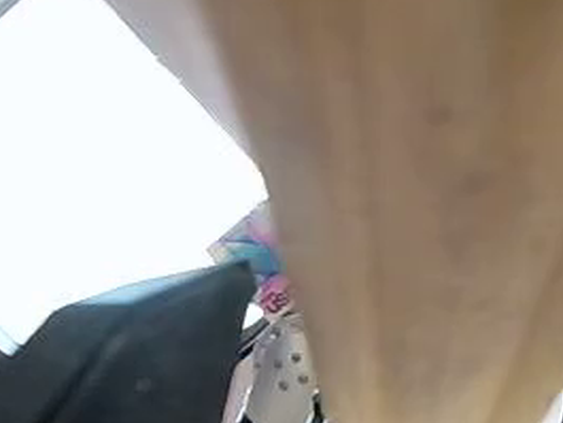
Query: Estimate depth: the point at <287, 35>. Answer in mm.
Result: 65 mm
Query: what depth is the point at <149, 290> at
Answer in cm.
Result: 8.5 cm
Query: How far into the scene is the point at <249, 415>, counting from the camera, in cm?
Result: 40.5 cm
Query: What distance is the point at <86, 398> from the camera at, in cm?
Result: 6.9 cm
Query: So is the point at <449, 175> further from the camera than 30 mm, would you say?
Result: Yes
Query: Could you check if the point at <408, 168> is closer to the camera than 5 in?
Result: Yes
